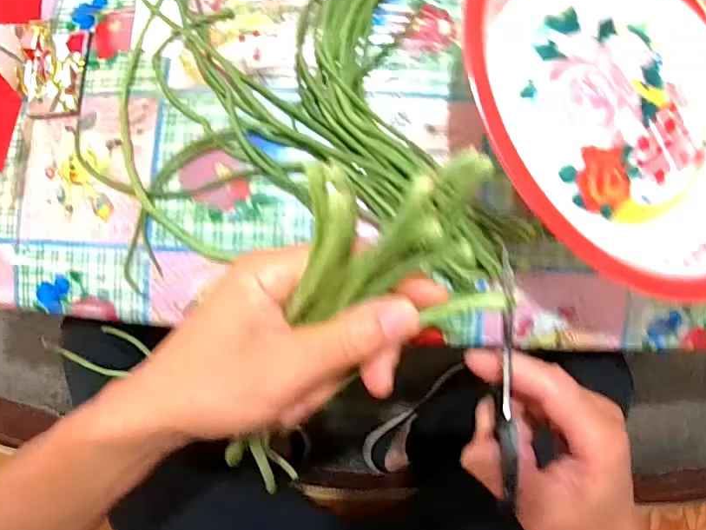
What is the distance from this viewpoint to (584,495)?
0.243 m

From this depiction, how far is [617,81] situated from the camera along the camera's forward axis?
454mm

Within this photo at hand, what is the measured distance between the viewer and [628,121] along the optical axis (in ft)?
1.486

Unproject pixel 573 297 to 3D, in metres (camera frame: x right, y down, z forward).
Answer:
(0.203, 0.030, 0.461)

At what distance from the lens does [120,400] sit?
0.768 feet

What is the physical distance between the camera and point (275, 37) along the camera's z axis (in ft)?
1.505

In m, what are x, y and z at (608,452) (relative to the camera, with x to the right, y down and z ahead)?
(0.135, 0.098, 0.245)

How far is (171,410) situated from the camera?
0.222 metres

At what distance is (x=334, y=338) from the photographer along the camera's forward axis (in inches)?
8.80

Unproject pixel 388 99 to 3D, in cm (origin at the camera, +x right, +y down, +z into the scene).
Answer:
(3.3, -14.6, 45.9)

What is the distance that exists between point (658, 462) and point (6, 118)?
1.252m

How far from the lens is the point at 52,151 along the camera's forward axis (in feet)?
1.499

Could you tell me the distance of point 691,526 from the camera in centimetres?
57.3
